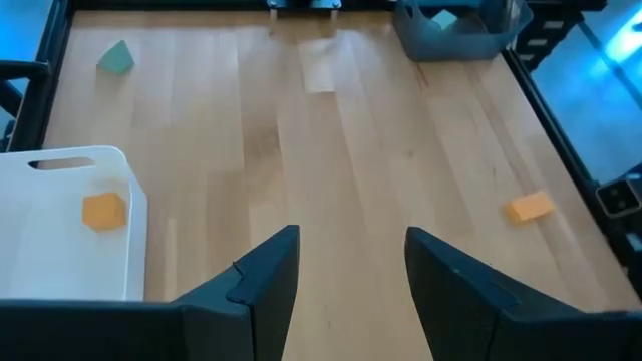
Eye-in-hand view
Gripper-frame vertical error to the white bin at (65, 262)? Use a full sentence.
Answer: Looking through the wrist camera, the vertical separation between the gripper's forward line and the white bin is 142 mm down.
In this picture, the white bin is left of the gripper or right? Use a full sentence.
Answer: Relative to the end effector, the white bin falls on the left.
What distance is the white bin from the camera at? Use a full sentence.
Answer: The white bin appears at a camera distance of 346 mm.
